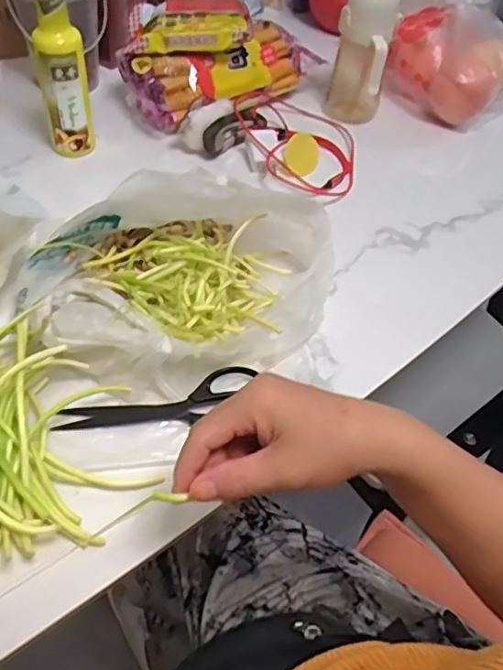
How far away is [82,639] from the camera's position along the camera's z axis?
1011mm

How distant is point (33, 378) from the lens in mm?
484

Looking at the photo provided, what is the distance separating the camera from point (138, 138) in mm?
757

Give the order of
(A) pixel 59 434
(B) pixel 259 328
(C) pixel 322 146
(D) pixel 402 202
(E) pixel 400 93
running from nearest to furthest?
(A) pixel 59 434 → (B) pixel 259 328 → (C) pixel 322 146 → (E) pixel 400 93 → (D) pixel 402 202

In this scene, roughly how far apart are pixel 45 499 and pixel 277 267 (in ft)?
1.025

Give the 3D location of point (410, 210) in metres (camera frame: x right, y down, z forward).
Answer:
(0.256, -0.201, 0.934)

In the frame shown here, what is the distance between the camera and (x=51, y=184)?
70.1 cm

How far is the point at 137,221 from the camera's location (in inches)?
21.95

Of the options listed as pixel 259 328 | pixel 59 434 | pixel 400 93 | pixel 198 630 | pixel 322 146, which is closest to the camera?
pixel 59 434

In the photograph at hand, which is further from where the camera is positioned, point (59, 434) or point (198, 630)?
point (198, 630)

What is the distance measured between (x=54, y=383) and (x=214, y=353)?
0.140 metres

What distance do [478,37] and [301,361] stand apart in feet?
1.889

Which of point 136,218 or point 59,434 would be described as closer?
point 59,434

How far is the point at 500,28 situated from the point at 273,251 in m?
0.477

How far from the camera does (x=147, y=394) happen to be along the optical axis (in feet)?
1.602

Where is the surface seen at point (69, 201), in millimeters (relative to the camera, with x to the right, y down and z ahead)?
(-223, -163, 705)

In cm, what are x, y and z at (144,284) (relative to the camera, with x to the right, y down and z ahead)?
(-9.5, -4.5, 51.5)

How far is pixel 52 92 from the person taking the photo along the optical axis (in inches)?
25.35

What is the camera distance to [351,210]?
969mm

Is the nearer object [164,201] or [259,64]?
[164,201]

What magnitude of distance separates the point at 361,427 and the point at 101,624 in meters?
0.886

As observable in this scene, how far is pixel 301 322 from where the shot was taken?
0.530 meters

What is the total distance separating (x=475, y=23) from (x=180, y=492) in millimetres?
766
